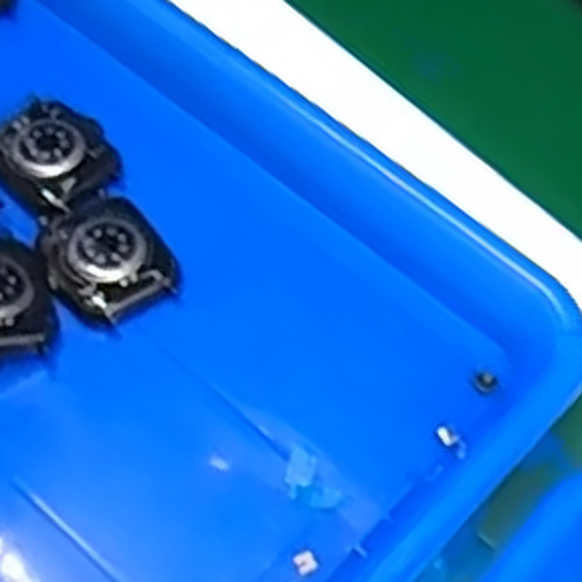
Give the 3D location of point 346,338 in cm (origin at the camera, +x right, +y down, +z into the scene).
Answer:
(1.8, 1.6, 39.1)

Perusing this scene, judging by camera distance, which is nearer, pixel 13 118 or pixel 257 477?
pixel 257 477

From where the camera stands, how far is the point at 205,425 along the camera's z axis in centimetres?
36.9

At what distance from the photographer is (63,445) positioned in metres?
0.360

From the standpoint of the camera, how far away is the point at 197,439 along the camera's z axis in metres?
0.366

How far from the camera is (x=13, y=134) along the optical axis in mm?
413

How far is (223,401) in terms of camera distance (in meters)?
0.372

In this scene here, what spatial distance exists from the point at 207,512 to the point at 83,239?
0.323 ft

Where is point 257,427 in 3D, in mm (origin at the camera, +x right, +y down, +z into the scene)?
(-10, 42, 368)

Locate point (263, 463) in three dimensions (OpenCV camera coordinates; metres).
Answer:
(-0.008, 0.052, 0.361)

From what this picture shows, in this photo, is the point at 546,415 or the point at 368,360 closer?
the point at 546,415

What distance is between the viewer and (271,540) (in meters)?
0.347

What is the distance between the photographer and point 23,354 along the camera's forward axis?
36.9 centimetres

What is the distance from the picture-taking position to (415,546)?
0.323 metres

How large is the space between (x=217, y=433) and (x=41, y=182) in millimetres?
108

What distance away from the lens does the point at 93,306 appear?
1.239ft

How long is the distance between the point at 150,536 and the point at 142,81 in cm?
18.6

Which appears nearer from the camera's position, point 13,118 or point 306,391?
point 306,391

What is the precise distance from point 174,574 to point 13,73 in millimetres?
198

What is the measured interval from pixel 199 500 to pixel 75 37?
19.6 cm

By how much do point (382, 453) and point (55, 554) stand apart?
10.0 cm
